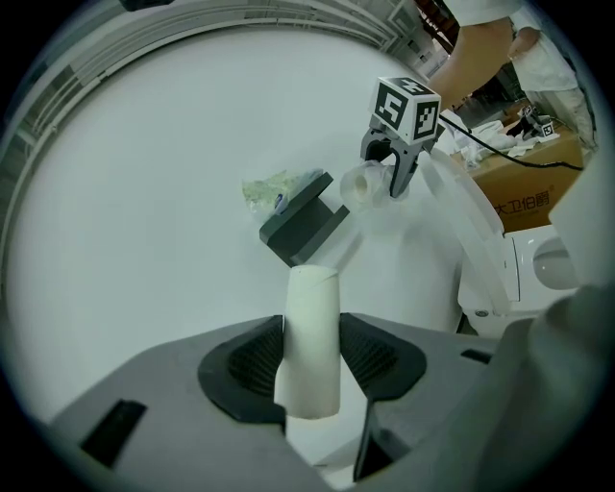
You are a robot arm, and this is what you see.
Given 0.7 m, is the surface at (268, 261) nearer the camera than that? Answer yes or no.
yes
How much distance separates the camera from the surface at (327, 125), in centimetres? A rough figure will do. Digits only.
39
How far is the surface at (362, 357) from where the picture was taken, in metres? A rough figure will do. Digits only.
0.06
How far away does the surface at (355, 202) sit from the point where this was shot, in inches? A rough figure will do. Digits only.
11
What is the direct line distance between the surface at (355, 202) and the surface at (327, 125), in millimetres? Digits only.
324
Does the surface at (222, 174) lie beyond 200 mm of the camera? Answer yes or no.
yes
